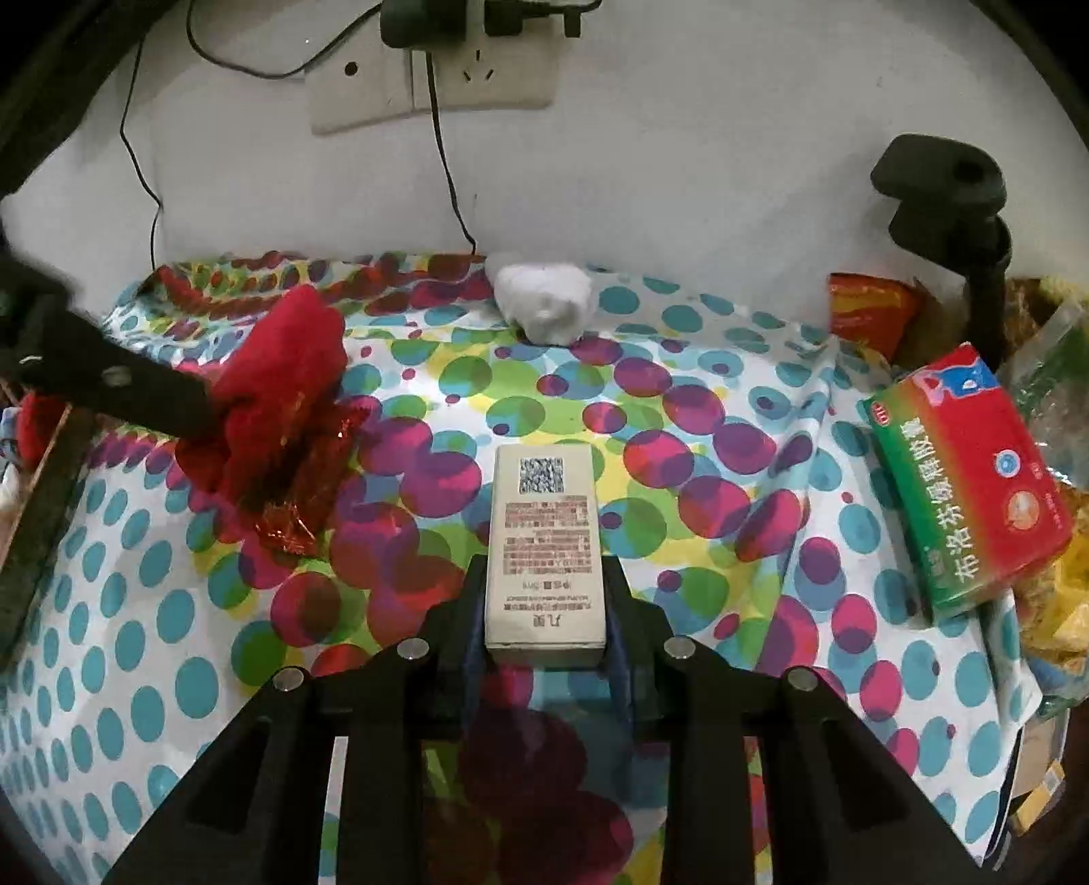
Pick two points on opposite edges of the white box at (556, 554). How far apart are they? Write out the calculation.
Actual size ~ 2.8 cm
Opposite edges: (488, 554), (601, 554)
Size in the image = 601 - 488 = 113 px
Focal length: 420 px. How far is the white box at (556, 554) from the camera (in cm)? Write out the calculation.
Depth = focal length * actual size / size in the image = 420 * 2.8 / 113 = 10.4 cm
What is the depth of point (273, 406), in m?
0.115
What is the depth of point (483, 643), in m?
0.093
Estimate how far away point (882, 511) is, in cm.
14.2
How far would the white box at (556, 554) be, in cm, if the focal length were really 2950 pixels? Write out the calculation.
Depth = focal length * actual size / size in the image = 2950 * 2.8 / 113 = 73.1 cm
